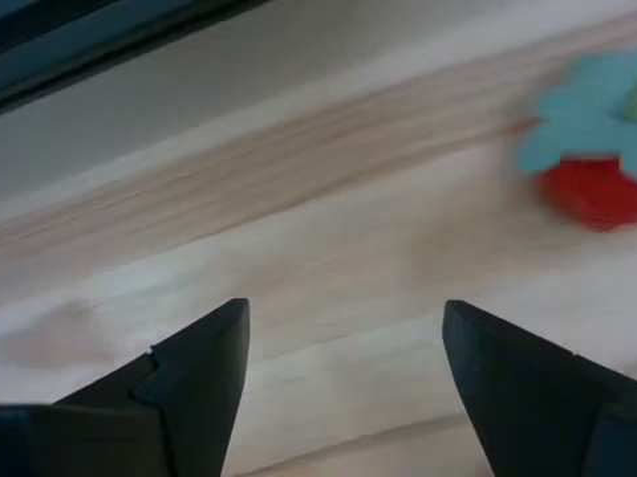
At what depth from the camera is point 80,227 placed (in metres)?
0.14

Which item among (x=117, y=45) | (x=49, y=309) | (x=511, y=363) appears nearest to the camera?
(x=511, y=363)

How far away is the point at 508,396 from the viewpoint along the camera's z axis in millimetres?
78

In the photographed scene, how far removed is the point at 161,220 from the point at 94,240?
0.02m

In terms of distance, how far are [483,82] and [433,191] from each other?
33 millimetres

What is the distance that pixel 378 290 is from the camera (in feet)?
0.45

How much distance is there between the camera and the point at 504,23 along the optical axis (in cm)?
11.7

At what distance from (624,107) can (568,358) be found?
8.4cm

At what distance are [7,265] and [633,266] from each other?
0.659 ft

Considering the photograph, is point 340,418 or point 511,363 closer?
point 511,363

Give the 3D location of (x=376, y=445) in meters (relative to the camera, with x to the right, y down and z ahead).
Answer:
(0.021, 0.074, 0.153)

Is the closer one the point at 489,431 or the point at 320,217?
the point at 489,431

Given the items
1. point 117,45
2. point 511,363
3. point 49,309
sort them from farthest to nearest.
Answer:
1. point 49,309
2. point 117,45
3. point 511,363

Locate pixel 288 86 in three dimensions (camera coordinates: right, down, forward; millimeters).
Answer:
(-9, -44, 123)

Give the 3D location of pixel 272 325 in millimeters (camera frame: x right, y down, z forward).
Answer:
(-15, 29, 142)

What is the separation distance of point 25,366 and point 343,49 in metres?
0.15

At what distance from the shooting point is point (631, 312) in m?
0.14

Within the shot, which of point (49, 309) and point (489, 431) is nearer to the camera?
point (489, 431)

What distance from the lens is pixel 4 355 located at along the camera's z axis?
149 millimetres

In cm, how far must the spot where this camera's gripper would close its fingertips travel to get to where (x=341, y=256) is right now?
3.0

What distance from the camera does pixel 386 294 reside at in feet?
0.45

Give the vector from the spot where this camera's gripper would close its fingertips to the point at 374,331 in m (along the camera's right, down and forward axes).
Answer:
(0.011, 0.011, 0.032)

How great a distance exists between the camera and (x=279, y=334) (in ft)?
0.47

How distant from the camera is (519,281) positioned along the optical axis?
0.14 metres

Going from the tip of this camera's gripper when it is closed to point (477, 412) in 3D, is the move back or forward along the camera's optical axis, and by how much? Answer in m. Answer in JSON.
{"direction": "back", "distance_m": 0.020}

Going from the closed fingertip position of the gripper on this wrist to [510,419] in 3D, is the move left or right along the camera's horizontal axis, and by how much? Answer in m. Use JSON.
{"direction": "right", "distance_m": 0.027}

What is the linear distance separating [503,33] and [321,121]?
0.06m
